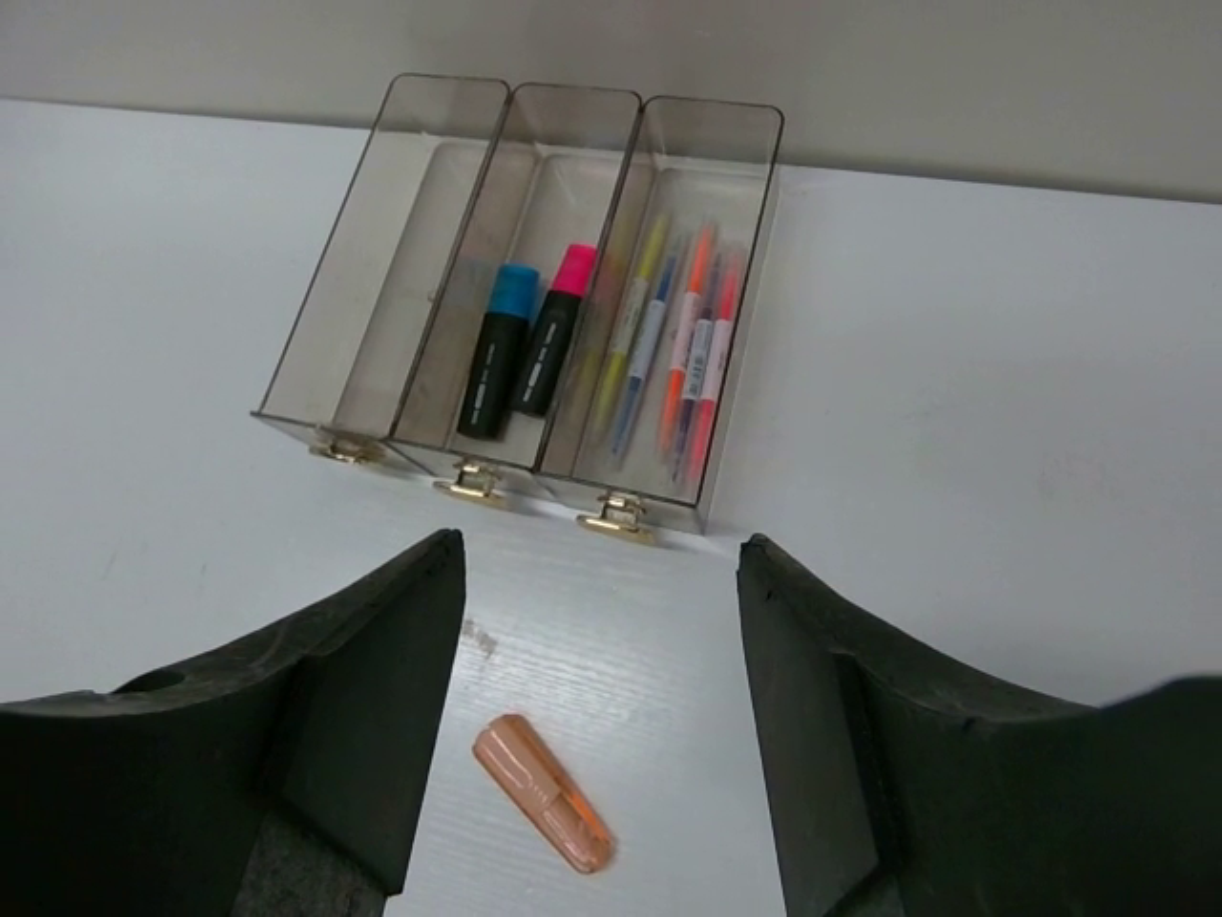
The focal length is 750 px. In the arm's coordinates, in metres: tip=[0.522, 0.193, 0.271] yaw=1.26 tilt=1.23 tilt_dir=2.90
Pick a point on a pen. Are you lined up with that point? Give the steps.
Pen: pixel (638, 291)
Going straight down, the gripper lands at: (704, 657)
Error right in the picture ≈ -0.031 m
Error up in the picture ≈ 0.204 m
Picture right, in the arm's axes = (cos(yaw), sin(yaw)) = (cos(1.26), sin(1.26)) = (0.306, 0.952)
Picture up, in the arm's axes = (-sin(yaw), cos(yaw)) = (-0.952, 0.306)
Move = error right × picture right + error up × picture up = -0.031 × (0.306, 0.952) + 0.204 × (-0.952, 0.306) = (-0.204, 0.033) m
New position = tip + move = (0.522, 0.193) + (-0.204, 0.033) = (0.318, 0.226) m
Length of the move = √((-0.204)² + 0.033²) = 0.207 m
Lined up (within 0.02 m)? 0.207 ≥ 0.02, so no
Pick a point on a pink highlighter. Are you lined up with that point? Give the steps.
Pink highlighter: pixel (718, 352)
Going straight down, the gripper lands at: (704, 657)
Error right in the picture ≈ 0.014 m
Error up in the picture ≈ 0.162 m
Picture right, in the arm's axes = (cos(yaw), sin(yaw)) = (cos(1.26), sin(1.26)) = (0.306, 0.952)
Picture up, in the arm's axes = (-sin(yaw), cos(yaw)) = (-0.952, 0.306)
Move = error right × picture right + error up × picture up = 0.014 × (0.306, 0.952) + 0.162 × (-0.952, 0.306) = (-0.150, 0.063) m
New position = tip + move = (0.522, 0.193) + (-0.150, 0.063) = (0.372, 0.256) m
Length of the move = √((-0.150)² + 0.063²) = 0.163 m
Lined up (within 0.02 m)? 0.163 ≥ 0.02, so no
